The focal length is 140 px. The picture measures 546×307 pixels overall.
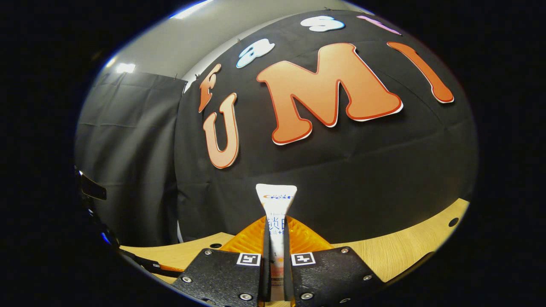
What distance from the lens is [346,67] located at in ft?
0.797

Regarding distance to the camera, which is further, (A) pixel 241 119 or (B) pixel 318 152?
(A) pixel 241 119

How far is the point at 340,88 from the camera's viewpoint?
0.264 m

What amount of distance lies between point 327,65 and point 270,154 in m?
0.335

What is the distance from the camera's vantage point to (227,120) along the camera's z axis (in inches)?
19.47

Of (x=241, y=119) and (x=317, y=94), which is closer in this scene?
(x=317, y=94)

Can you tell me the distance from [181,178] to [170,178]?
3.01 inches

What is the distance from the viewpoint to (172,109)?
72.8cm

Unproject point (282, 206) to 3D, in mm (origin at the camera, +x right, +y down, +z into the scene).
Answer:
(8, 63, 144)

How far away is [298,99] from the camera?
1.072ft

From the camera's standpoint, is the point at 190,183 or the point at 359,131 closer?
the point at 359,131

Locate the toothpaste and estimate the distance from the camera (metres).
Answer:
(276,213), 0.134 metres

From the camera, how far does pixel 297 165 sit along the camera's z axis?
34.2 centimetres

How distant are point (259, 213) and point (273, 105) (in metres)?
0.393

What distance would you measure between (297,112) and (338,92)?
0.406 ft

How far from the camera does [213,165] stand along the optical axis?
1.842ft

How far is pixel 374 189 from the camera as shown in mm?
240

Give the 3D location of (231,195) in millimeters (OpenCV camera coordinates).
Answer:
(-166, 166, 491)
